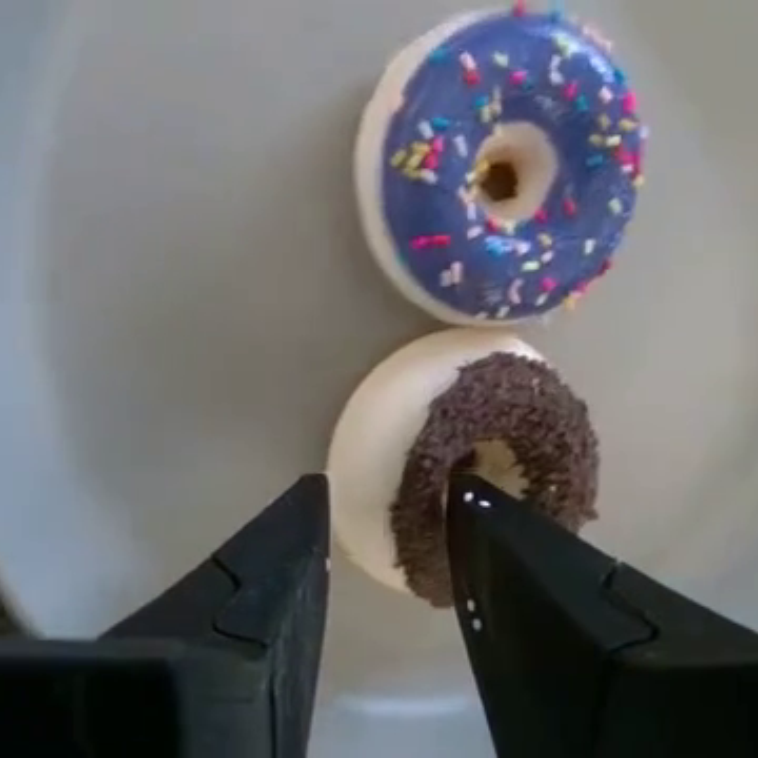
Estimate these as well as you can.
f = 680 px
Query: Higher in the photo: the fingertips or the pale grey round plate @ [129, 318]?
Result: the pale grey round plate @ [129, 318]
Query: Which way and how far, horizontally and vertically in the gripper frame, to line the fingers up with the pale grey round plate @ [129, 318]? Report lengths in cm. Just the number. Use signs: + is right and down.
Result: (-4.0, -2.7)
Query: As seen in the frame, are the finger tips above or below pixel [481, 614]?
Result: above
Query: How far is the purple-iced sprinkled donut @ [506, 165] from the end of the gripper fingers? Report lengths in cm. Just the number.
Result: 6.1
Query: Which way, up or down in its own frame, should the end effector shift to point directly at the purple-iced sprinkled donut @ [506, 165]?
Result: up
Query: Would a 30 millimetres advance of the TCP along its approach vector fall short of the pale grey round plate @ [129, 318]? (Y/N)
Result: N
